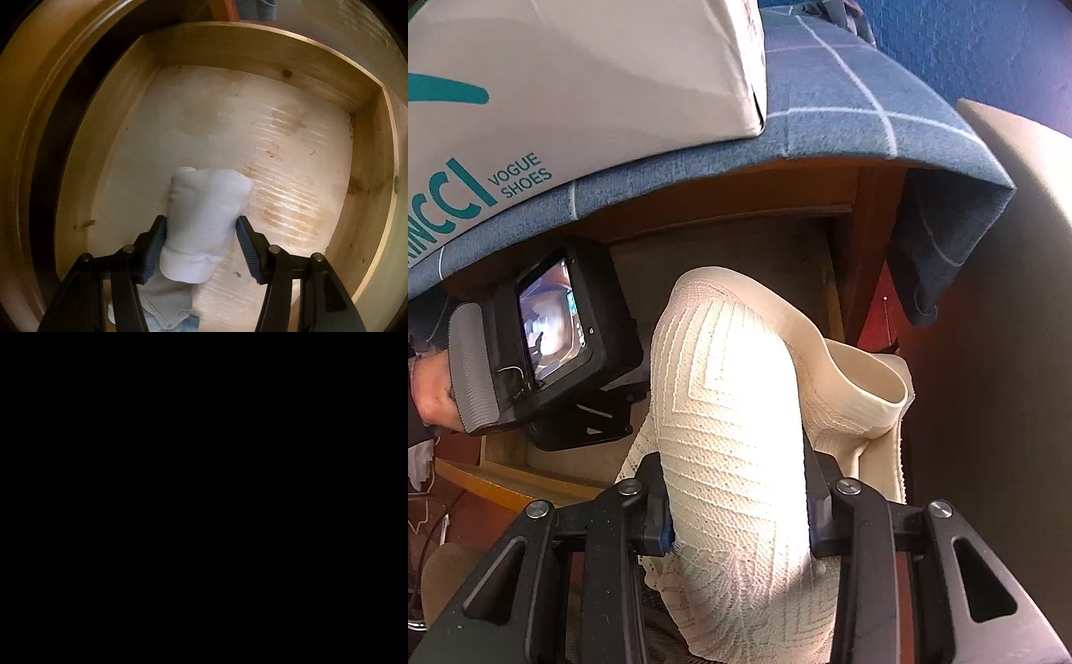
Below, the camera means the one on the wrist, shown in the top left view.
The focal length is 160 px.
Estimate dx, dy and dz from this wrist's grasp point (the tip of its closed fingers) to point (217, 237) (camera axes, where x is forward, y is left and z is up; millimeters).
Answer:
(-19, -13, -12)

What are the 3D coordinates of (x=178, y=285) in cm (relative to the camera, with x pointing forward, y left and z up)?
(13.6, 2.5, -11.8)

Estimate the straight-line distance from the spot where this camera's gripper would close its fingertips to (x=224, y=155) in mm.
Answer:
63

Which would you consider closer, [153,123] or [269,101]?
[269,101]

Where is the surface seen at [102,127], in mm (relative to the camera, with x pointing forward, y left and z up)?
(157, 121, 58)

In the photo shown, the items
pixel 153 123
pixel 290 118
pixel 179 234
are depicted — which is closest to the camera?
pixel 179 234

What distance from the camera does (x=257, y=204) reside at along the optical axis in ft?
0.45

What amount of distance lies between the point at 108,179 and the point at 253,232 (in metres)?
0.19

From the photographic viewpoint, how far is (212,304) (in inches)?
5.15

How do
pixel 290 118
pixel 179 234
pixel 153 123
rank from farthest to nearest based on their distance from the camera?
pixel 153 123 > pixel 290 118 > pixel 179 234

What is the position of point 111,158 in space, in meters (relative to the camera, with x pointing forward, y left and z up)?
(0.191, 0.125, 0.024)

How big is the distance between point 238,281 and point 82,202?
21.5cm

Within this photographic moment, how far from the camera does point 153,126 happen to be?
0.594 ft

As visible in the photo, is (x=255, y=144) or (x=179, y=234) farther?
(x=255, y=144)

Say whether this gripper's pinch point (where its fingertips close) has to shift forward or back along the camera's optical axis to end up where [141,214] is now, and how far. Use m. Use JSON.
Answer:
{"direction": "forward", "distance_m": 0.038}

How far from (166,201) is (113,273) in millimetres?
111

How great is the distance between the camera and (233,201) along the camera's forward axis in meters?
0.12

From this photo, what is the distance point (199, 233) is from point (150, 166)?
0.10m

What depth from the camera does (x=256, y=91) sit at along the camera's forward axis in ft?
0.49

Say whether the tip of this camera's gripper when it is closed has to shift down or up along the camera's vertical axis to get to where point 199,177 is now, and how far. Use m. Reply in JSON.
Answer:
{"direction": "up", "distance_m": 0.033}

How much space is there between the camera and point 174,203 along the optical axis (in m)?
0.12

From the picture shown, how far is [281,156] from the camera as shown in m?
0.14

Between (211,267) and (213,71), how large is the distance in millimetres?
215

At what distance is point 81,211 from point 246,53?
277 millimetres

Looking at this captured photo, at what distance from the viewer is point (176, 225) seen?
113mm

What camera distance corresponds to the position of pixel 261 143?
144 millimetres

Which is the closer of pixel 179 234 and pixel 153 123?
pixel 179 234
